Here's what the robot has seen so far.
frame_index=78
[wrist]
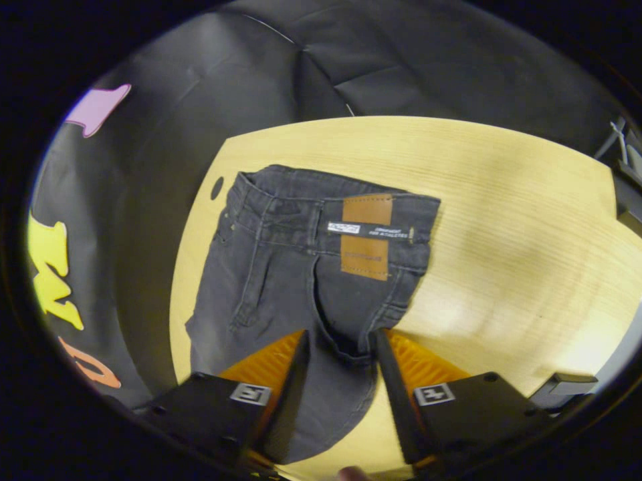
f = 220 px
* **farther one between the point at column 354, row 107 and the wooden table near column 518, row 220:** the point at column 354, row 107
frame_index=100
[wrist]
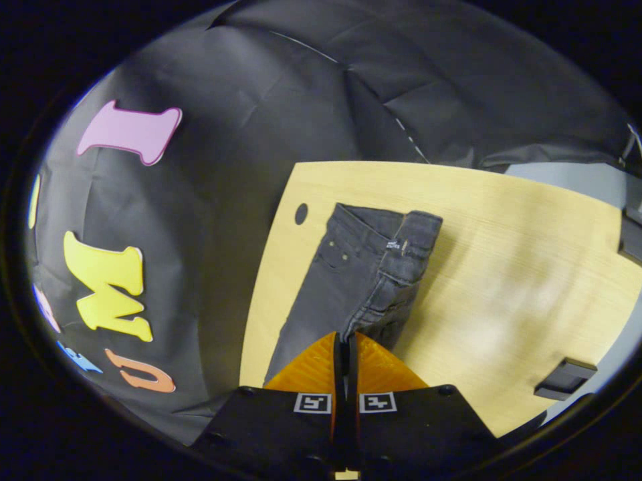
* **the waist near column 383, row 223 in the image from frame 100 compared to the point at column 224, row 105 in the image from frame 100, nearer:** the waist near column 383, row 223 in the image from frame 100
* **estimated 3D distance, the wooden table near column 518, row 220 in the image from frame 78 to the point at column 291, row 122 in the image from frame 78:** 645 mm
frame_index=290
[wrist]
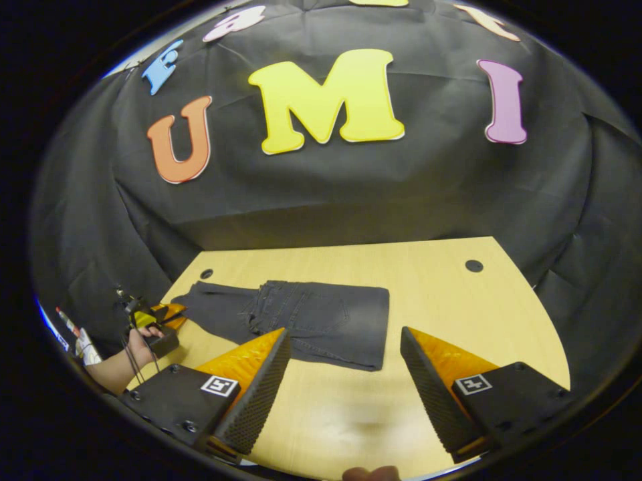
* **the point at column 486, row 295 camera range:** 381 mm
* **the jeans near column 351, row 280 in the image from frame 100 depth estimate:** 332 mm
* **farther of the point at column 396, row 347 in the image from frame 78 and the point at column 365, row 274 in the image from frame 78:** the point at column 365, row 274 in the image from frame 78
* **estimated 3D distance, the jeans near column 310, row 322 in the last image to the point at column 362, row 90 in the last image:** 607 mm
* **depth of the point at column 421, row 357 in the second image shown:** 224 mm
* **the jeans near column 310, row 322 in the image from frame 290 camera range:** 431 mm
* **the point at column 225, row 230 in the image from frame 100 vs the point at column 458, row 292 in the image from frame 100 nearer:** the point at column 458, row 292 in the image from frame 100
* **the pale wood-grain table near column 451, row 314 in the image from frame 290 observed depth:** 375 mm
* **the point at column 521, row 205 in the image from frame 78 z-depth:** 101 mm
